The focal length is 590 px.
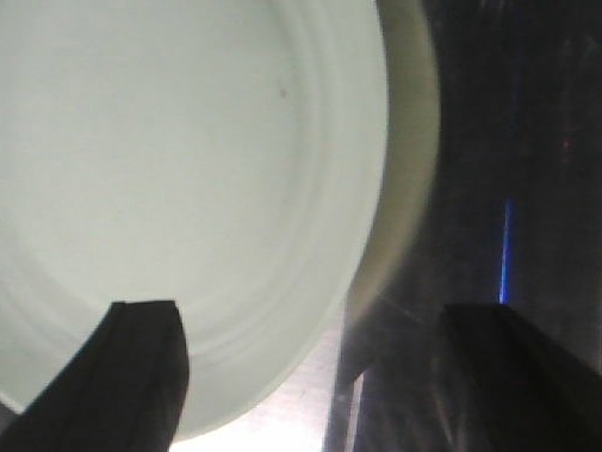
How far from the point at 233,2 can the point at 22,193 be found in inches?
4.88

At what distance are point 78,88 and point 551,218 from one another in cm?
17.8

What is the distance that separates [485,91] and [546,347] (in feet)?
0.345

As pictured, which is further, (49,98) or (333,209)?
(49,98)

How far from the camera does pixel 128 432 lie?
0.255 ft

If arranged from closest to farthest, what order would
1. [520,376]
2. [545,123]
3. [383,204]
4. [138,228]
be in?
1. [520,376]
2. [545,123]
3. [383,204]
4. [138,228]

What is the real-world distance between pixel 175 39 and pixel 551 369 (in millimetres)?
170

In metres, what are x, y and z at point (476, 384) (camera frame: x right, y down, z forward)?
(0.025, 0.022, 0.086)

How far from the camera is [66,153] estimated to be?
23.7 cm

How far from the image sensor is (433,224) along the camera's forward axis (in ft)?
0.615

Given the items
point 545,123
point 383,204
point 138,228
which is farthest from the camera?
point 138,228

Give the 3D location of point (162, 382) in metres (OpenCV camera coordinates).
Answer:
(-0.021, 0.024, 0.093)

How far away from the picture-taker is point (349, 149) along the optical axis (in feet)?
0.578

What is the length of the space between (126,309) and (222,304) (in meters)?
0.108

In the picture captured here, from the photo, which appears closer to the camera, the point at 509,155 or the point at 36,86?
the point at 509,155

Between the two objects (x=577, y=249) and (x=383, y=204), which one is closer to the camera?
(x=577, y=249)

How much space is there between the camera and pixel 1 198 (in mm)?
251

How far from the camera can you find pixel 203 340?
0.700 feet

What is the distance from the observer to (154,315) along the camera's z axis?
0.102 metres

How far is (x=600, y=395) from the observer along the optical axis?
7.8cm

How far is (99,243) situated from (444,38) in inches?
5.91

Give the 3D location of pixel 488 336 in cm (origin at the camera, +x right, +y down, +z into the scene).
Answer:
(2.9, 1.7, 9.4)

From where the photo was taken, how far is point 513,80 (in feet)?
0.563
